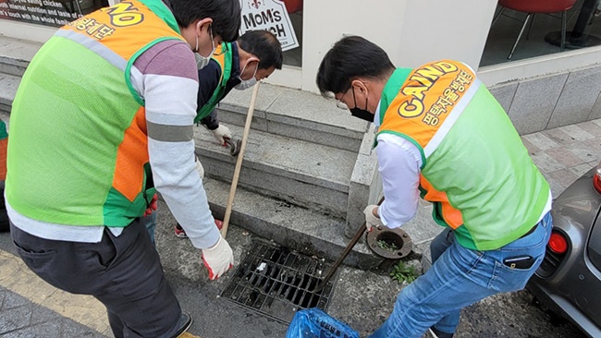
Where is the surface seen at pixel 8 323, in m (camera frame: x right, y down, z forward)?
(-1.96, 1.04, 2.50)

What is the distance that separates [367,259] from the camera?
9.34 feet

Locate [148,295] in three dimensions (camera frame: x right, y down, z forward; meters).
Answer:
(-0.72, 0.60, 1.76)

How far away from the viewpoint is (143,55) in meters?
1.22

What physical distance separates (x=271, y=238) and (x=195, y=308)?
845 mm

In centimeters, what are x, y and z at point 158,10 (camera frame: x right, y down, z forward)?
(-52, -58, 136)

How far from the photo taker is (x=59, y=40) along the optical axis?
1295 millimetres

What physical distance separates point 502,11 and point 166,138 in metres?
3.92

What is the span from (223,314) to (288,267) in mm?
623

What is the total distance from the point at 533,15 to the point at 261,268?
4.12 metres

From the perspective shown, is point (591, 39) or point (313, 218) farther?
point (591, 39)

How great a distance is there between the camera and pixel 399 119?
4.68 ft

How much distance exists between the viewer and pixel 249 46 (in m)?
2.53

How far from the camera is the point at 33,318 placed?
254cm

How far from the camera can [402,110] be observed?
1447 mm

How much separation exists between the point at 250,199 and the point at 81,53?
2.21 meters

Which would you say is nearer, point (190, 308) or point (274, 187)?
point (190, 308)

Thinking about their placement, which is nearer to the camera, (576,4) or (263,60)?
(263,60)

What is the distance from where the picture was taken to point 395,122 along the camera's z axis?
1433 mm

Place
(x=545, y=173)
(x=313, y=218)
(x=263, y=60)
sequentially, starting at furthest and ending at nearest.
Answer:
(x=545, y=173)
(x=313, y=218)
(x=263, y=60)

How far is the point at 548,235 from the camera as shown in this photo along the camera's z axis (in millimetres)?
1740

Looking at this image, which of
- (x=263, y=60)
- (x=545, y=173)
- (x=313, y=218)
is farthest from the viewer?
(x=545, y=173)

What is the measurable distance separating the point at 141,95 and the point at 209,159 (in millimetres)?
2119
